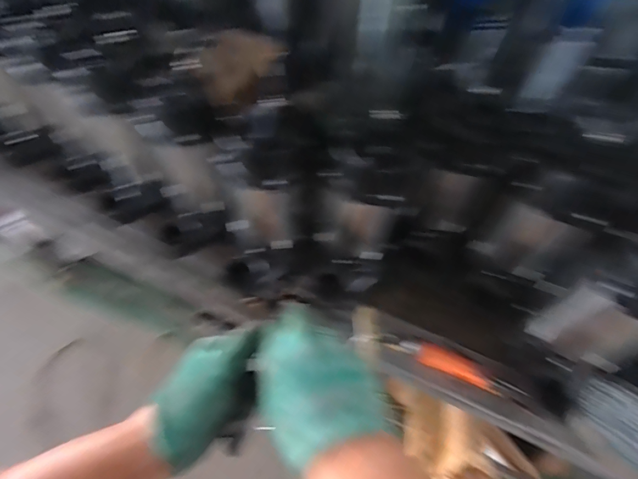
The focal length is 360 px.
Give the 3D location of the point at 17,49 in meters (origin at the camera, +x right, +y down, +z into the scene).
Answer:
(-0.553, -0.349, 0.663)

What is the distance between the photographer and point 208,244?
0.751m

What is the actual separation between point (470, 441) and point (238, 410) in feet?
2.947

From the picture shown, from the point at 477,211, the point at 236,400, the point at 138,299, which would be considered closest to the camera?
the point at 236,400

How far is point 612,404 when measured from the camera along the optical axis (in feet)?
2.028

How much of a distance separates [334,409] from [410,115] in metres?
0.455

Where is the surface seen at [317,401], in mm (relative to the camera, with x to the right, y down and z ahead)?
(-1, 120, 268)

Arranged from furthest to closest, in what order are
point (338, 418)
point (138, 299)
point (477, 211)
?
point (138, 299), point (477, 211), point (338, 418)

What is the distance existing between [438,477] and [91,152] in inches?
47.64

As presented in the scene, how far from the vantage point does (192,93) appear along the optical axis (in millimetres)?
576

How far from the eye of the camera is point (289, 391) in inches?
11.07

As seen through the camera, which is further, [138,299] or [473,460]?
[138,299]

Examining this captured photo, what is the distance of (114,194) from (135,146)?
0.109 m

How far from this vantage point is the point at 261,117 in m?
0.509

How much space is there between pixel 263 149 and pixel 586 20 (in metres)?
0.702

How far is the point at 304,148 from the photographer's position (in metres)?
0.558

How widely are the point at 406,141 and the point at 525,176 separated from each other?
189mm

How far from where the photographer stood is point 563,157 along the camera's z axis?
1.768 feet

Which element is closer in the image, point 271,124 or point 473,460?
point 271,124

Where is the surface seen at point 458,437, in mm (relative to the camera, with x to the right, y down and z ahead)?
(379, 537, 980)

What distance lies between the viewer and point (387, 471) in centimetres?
24.7

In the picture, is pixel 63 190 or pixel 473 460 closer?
pixel 63 190

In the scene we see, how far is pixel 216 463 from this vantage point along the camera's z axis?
1.180 m
